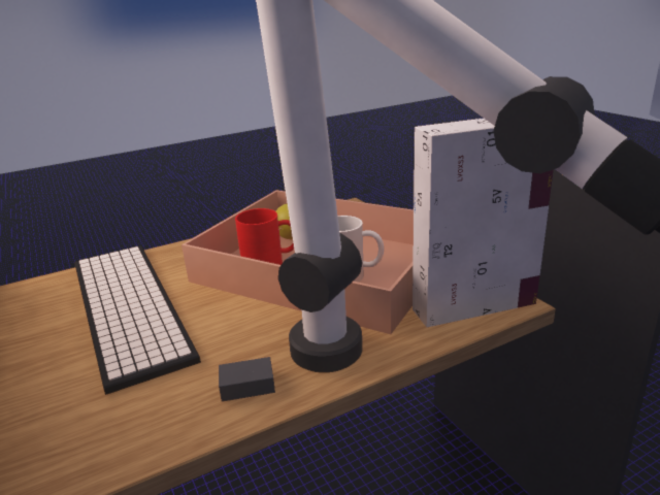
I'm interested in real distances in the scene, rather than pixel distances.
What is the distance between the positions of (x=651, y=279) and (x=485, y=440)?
0.80m

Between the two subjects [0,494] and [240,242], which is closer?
[0,494]

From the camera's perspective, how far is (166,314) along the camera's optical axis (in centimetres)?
86.8

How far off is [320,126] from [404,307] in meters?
0.34

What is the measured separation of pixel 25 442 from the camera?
2.147 ft

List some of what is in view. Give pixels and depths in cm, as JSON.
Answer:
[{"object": "box", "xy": [473, 225], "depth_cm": 77.1}, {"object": "block", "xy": [245, 378], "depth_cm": 70.0}, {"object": "mug", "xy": [261, 235], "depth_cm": 97.4}, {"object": "keyboard", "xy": [132, 320], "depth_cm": 85.7}]

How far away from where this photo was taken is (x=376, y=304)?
2.636 feet

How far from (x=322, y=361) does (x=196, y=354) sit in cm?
18.4

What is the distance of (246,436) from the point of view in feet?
2.12

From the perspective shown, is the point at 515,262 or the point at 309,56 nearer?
the point at 309,56

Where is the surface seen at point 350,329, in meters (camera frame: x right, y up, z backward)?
(0.028, -0.116, -0.770)

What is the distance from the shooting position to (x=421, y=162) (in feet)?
2.43

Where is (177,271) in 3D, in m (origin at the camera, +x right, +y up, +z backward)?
(-0.289, -0.046, -1.035)

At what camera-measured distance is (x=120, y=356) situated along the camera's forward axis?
773 mm

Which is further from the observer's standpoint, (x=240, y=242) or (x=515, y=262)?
(x=240, y=242)

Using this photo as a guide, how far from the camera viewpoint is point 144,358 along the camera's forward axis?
2.511ft

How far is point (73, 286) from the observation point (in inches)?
39.58

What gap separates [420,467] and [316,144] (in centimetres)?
124.4
